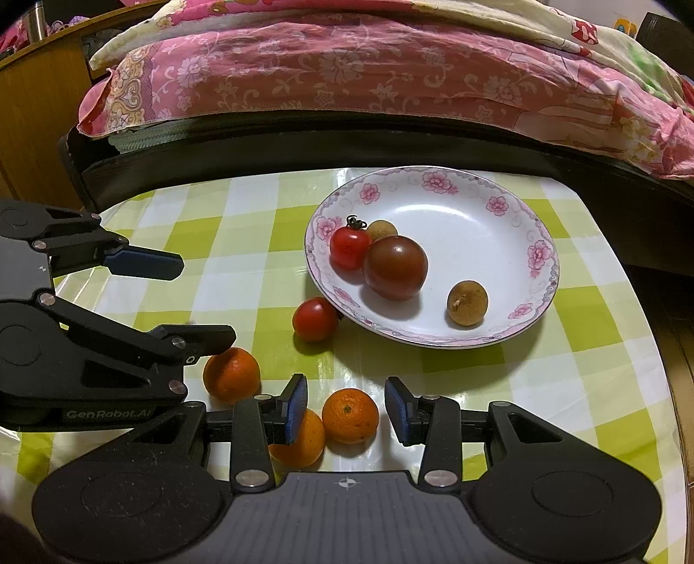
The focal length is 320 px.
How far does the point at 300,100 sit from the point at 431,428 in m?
0.319

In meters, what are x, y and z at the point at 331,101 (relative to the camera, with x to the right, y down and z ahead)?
(-0.019, -0.204, 0.276)

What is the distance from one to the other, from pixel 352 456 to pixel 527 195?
29.0cm

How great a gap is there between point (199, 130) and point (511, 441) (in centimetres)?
40.8

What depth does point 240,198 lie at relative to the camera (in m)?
0.302

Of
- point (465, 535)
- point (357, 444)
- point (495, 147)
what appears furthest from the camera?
point (495, 147)

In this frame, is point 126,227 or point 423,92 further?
point 126,227

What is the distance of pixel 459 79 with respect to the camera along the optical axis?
243 millimetres

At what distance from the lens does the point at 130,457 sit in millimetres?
53

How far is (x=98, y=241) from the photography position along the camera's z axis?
13.1cm

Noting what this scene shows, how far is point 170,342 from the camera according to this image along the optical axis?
124 millimetres

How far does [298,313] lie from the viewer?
0.201 m

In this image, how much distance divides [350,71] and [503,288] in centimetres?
24.3

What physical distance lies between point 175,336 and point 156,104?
12.85 inches

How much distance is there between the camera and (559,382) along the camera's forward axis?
0.175m

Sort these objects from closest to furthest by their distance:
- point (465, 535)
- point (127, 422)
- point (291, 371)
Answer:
point (465, 535) → point (127, 422) → point (291, 371)

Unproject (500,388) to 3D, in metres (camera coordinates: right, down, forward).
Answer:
(0.093, 0.051, 0.179)

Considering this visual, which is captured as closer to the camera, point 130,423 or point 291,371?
point 130,423

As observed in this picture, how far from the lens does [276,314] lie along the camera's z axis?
0.224m

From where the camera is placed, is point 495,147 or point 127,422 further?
point 495,147

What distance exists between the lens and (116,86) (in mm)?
256

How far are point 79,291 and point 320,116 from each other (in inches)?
12.09

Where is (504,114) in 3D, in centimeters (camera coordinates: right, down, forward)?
(15.7, -19.4, 25.8)
